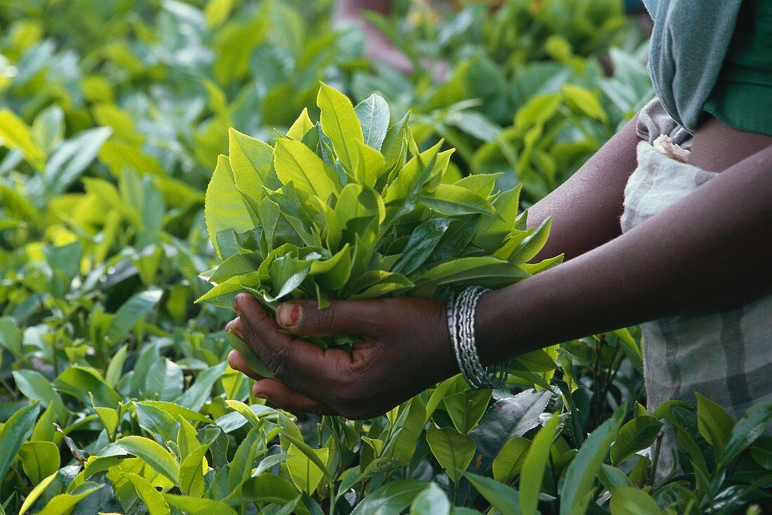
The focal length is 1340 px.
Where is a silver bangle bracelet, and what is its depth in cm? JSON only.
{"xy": [468, 343], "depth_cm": 83.2}
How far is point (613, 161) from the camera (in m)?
1.014
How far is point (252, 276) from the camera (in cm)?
86.7
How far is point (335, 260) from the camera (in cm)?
82.4
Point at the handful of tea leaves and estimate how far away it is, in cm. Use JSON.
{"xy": [357, 214], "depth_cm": 84.6}
